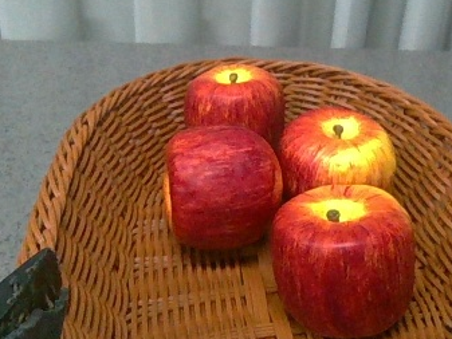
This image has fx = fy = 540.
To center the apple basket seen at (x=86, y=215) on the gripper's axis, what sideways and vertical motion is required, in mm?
82 mm left, then 105 mm down
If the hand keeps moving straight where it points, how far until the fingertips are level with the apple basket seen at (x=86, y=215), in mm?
around 147 mm
